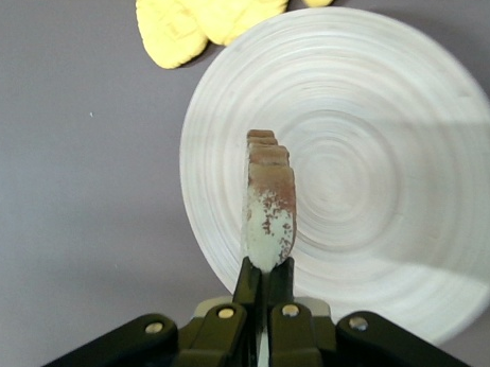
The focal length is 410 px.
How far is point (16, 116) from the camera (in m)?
0.601
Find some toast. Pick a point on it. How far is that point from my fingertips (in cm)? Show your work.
Where the fingertips would meet: pixel (268, 279), depth ≈ 16.4 cm
Toast: pixel (270, 211), depth ≈ 14.7 cm
Forward = object depth - fingertip depth = 14.7 - 16.4 = -1.7 cm
Right of the fingertips ≈ 0.2 cm
Down from the fingertips ≈ -3.0 cm
Total distance = sqrt(forward^2 + right^2 + down^2) = sqrt((-1.7)^2 + 0.2^2 + (-3.0)^2) = 3.5 cm
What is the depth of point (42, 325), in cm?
64.9
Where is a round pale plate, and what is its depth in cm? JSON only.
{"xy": [399, 192], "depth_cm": 33.6}
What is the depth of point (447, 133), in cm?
30.4
